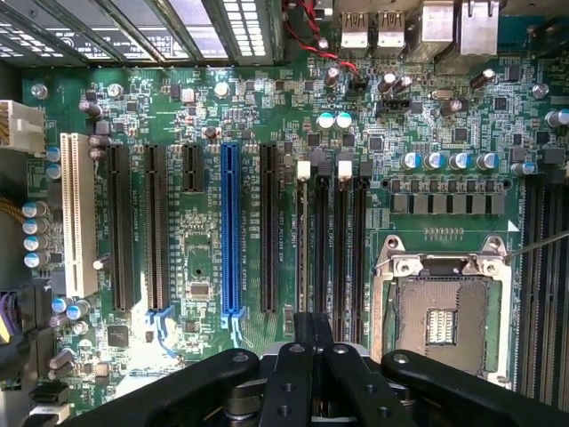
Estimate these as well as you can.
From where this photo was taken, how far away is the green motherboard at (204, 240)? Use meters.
0.194

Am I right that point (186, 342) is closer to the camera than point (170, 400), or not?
no

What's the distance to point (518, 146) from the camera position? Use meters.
0.187

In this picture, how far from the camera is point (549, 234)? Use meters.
0.186

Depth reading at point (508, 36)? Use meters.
0.178

